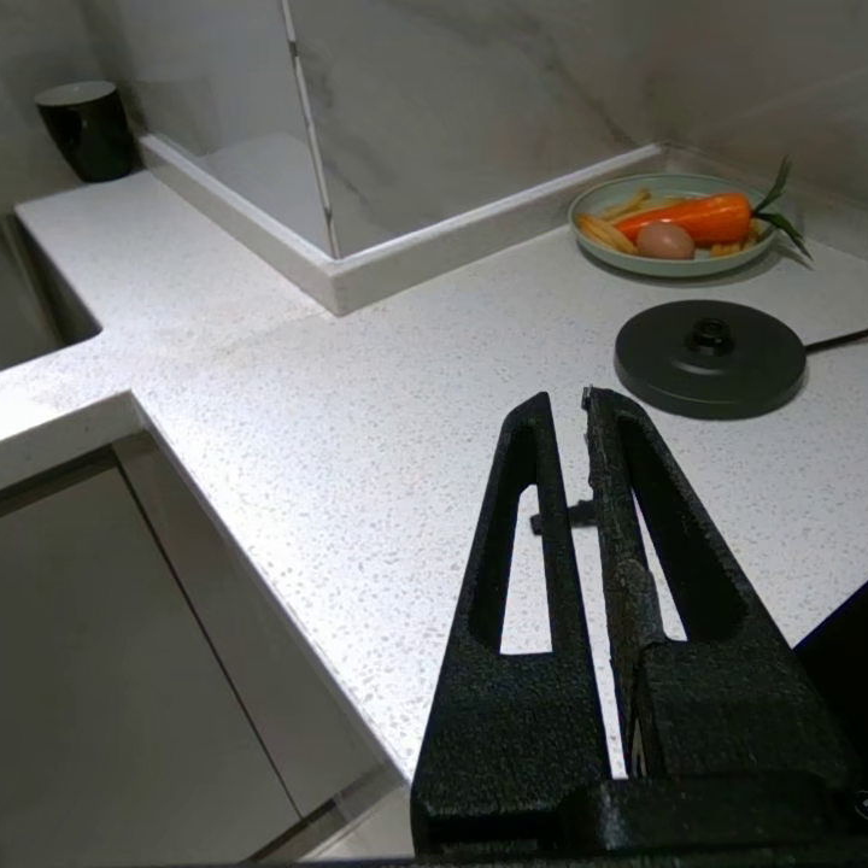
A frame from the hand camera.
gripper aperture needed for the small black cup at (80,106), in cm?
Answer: It's about 8.9 centimeters across.
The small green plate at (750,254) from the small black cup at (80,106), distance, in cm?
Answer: ~77.3 centimeters
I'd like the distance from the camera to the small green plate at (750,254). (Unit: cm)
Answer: That's 67.8 centimeters.
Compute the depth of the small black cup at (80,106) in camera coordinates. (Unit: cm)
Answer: Looks like 89.2 centimeters.
